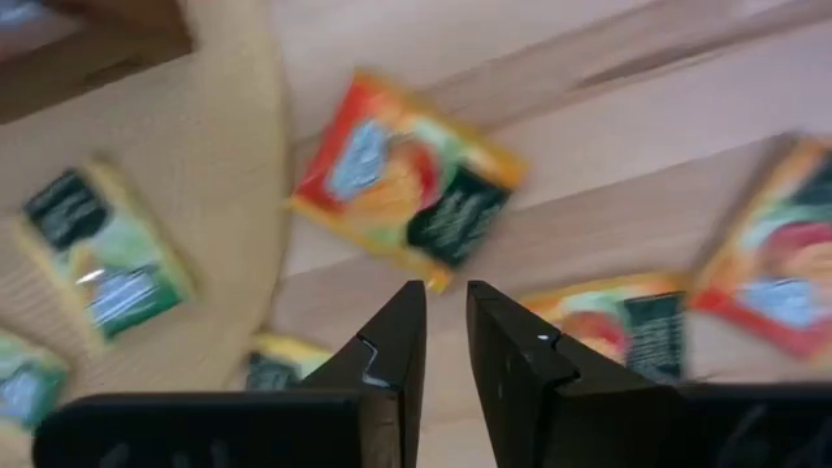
Operator: How much is the width of the red-pink sachet, in cm? Digits only.
Robot: 7.7
